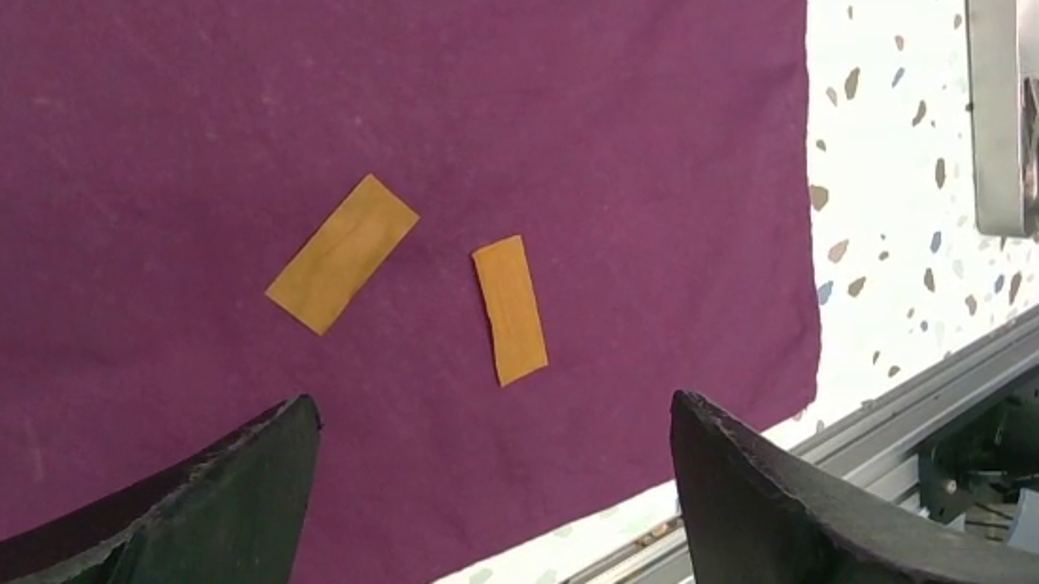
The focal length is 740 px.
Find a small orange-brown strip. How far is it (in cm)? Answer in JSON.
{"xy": [366, 227], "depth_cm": 26.6}
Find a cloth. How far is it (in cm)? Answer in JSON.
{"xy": [195, 25], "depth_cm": 22.7}
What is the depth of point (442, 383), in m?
0.291
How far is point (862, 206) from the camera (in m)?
0.437
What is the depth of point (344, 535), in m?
0.276
